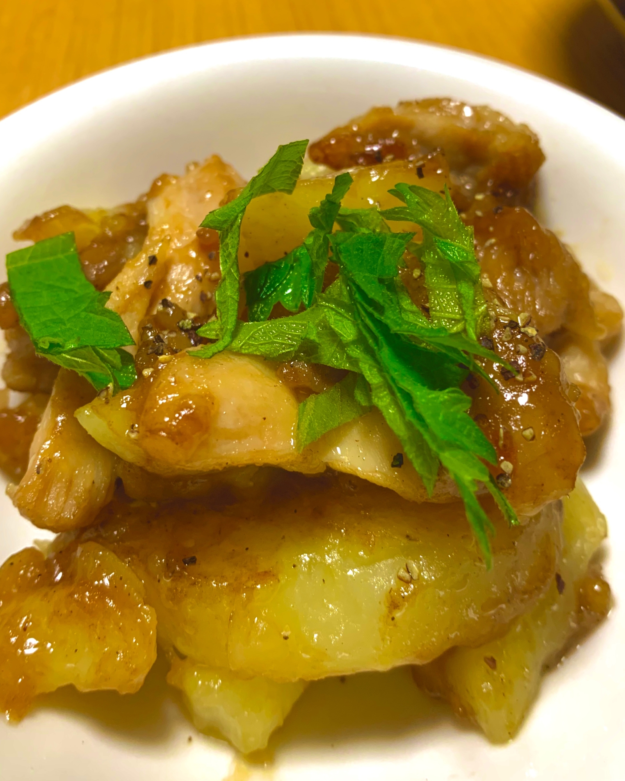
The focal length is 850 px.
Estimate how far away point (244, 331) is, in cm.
12.0
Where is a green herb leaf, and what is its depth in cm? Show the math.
Pixel: (383, 333)
Endpoints: (315, 208), (490, 558)
Span in pixels = √((490 - 315)² + (558 - 208)²) = 391 px
Actual span ≈ 5.4 cm
Depth = focal length · actual span / span in pixels = 850 · 5.4 / 391 = 11.7 cm
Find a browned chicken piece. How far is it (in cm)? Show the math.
Pixel: (366, 446)
Endpoints: (77, 414), (577, 430)
Span in pixels = √((577 - 77)² + (430 - 414)²) = 500 px
Actual span ≈ 6.8 cm
Depth = focal length · actual span / span in pixels = 850 · 6.8 / 500 = 11.6 cm
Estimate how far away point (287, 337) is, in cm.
11.9
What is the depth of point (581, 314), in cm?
14.9
